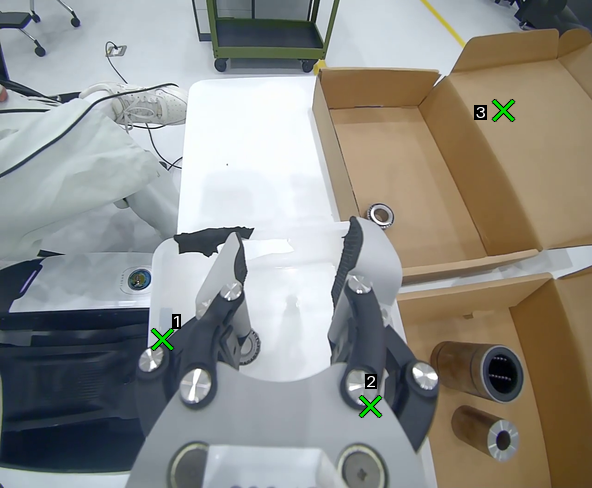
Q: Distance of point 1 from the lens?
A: around 16.3 cm
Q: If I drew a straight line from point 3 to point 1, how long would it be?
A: around 50.4 cm
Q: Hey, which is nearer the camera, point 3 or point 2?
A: point 2
